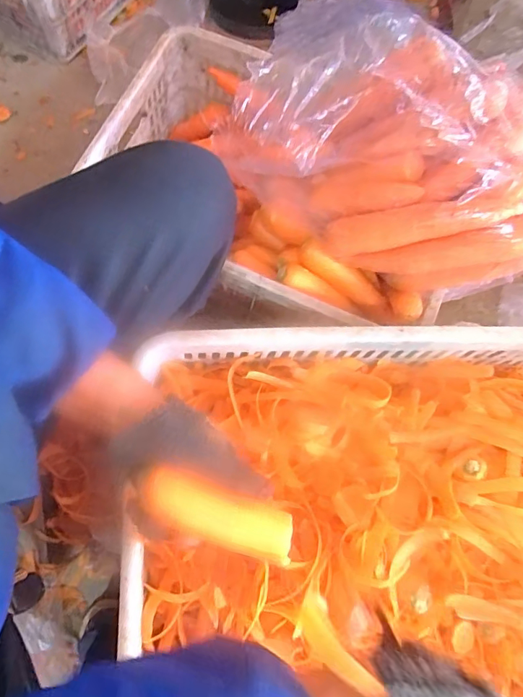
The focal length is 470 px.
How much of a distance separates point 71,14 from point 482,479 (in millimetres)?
1126

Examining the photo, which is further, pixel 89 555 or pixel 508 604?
pixel 89 555

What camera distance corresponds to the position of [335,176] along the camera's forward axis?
2.036 feet

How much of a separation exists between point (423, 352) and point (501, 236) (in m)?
0.166

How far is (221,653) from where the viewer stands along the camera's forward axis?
325 mm

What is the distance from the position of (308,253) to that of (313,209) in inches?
2.26

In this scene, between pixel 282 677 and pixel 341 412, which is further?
pixel 341 412

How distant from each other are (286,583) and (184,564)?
0.372 feet

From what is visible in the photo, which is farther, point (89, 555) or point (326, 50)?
point (89, 555)

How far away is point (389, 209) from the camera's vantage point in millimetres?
559

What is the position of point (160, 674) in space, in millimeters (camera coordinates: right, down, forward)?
(-70, 212, 305)

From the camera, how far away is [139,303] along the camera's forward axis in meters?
0.418

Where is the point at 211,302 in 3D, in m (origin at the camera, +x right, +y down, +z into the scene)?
(-0.090, -0.076, 0.744)

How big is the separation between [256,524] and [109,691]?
0.462 feet

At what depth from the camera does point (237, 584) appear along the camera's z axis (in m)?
0.510

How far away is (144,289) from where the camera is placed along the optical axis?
16.25 inches

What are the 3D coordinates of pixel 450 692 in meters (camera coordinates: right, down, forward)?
(0.117, 0.223, 0.331)

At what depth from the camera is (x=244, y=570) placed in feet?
1.698

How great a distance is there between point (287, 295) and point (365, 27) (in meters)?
0.312

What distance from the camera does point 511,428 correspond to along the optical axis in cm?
61.3

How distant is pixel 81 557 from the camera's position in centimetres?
74.9

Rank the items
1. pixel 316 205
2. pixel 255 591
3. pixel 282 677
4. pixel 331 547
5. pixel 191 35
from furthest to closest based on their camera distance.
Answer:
pixel 191 35 → pixel 316 205 → pixel 331 547 → pixel 255 591 → pixel 282 677

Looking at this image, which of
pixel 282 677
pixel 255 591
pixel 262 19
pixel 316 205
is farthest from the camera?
pixel 262 19
